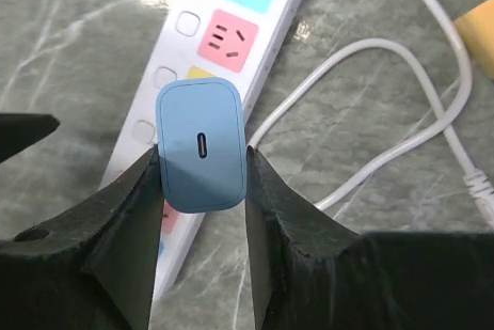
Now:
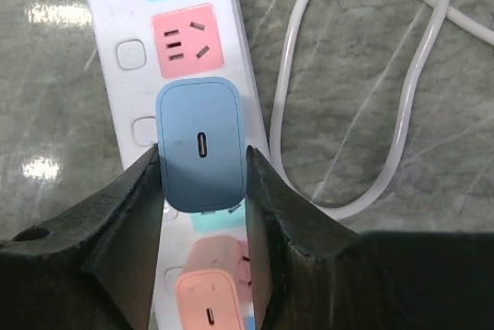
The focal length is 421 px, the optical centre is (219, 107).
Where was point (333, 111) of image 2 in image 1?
[368, 146]
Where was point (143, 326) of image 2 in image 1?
on the gripper
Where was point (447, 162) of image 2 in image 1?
[462, 210]
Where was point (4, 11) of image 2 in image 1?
[123, 18]
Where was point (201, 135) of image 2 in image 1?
moved
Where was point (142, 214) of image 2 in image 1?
on the gripper
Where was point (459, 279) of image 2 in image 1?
on the gripper
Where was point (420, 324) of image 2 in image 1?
on the gripper
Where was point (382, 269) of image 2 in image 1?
on the gripper
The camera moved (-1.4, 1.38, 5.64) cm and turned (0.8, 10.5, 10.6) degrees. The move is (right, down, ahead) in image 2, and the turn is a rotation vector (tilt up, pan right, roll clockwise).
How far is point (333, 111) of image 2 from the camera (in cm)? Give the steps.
Same point in image 1: (368, 146)
Lens distortion: small
With the camera's turn undone = (368, 146) rotated by (-0.8, -10.5, -10.6) degrees = (291, 130)
Disparity in x = 291 − 333 = -42 px
Pixels from centre = 291 − 219 = 72 px
Depth = (focal length × move right − pixels from centre × move ahead) ÷ disparity = (421 × (-1.4) − 72 × 5.64) ÷ (-42) = (-589.4 − 406.08) ÷ (-42) = -995.48 ÷ (-42) = 23.7 cm
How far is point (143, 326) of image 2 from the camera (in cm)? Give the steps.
Same point in image 1: it moves with the camera, so can't triangulate
Estimated depth ≈ 11.4 cm
